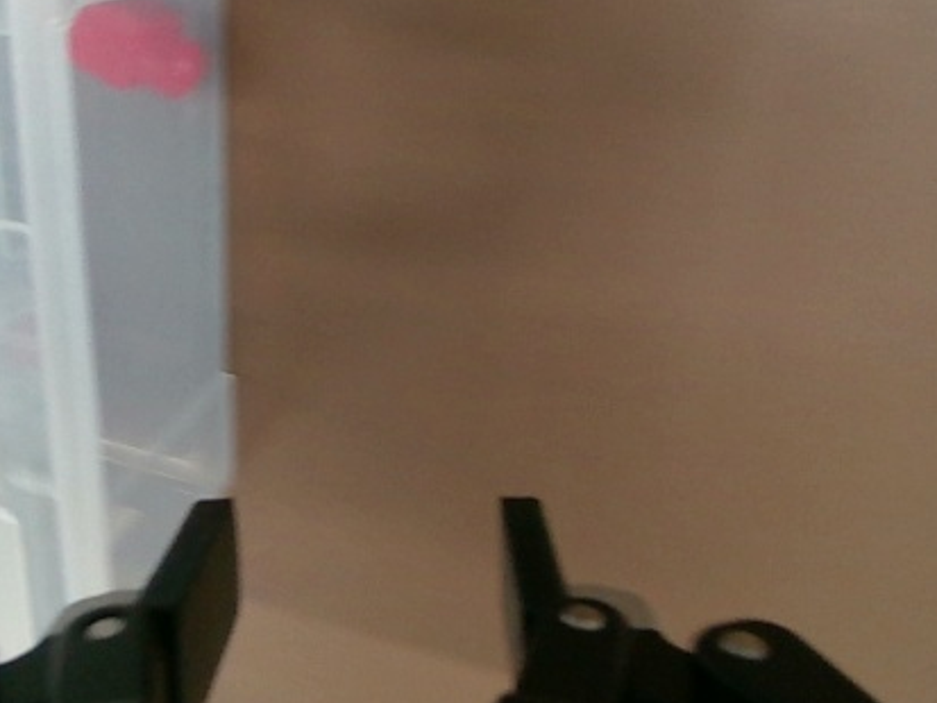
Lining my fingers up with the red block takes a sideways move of 9.6 centimetres left.
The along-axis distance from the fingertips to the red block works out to 17.9 centimetres.
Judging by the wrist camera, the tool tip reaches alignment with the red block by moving up.
